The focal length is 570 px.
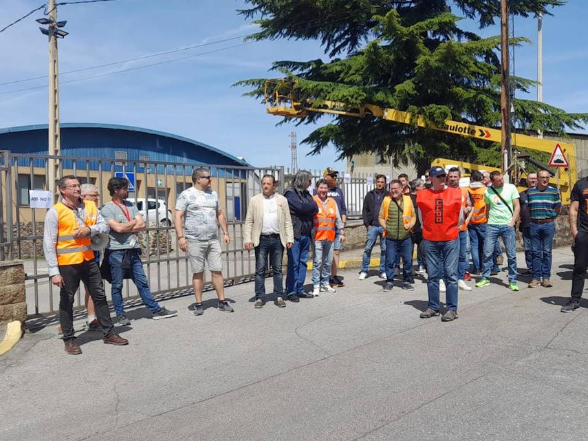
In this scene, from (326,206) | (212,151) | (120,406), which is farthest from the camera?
(212,151)

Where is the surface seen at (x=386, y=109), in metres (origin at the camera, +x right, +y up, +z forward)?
(2.95, 3.54, 18.04)

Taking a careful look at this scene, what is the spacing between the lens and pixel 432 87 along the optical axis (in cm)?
1776

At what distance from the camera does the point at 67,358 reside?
19.8 ft

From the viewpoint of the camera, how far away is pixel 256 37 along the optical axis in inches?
841

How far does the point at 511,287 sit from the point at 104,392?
6353mm

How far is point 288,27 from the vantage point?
68.4ft

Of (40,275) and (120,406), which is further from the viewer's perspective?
(40,275)

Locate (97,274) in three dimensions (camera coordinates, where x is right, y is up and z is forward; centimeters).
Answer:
(-209, -57, 629)

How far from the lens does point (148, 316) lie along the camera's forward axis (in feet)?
25.5

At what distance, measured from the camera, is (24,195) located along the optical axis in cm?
767

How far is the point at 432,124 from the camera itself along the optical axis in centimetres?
1758

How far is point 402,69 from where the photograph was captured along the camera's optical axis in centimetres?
1919

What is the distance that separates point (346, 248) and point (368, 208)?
14.0 feet

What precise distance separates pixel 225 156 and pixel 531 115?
19.4 metres

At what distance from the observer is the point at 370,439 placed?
3.72 metres

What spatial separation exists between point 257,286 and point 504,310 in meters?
3.35

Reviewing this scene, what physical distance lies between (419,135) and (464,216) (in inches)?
400

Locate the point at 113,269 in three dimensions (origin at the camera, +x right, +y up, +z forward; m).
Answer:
(-2.18, -0.59, 7.12)

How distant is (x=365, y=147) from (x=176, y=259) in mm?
12309

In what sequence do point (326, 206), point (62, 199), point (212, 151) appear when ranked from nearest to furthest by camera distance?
point (62, 199), point (326, 206), point (212, 151)

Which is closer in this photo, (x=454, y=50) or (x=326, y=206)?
(x=326, y=206)

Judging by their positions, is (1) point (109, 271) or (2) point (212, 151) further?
(2) point (212, 151)
